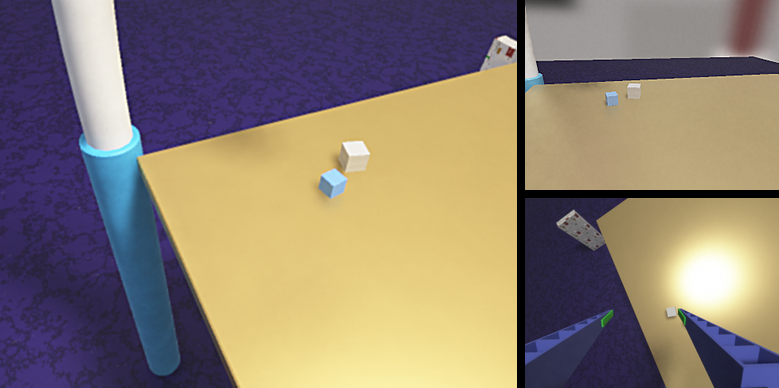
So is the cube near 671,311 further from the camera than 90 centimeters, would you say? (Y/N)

N

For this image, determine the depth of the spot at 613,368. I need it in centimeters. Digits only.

130

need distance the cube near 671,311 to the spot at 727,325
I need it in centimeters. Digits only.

20

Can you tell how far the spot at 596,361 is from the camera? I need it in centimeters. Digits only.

138

